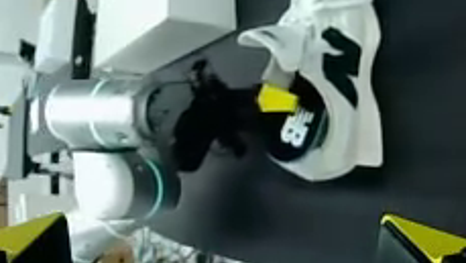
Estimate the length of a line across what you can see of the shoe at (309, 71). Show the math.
True size ~ 13.7 cm
Endpoints: (266, 83), (375, 54)
Size in the image = sqrt((375 - 266)**2 + (83 - 54)**2) = 113 px
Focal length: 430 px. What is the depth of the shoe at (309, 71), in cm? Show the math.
Depth = focal length * true size / size in the image = 430 * 13.7 / 113 = 52.1 cm
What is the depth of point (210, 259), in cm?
202.9
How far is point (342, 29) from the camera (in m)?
0.499
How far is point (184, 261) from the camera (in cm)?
207.1
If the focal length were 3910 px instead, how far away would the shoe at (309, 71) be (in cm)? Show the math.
Depth = focal length * true size / size in the image = 3910 * 13.7 / 113 = 474.0 cm
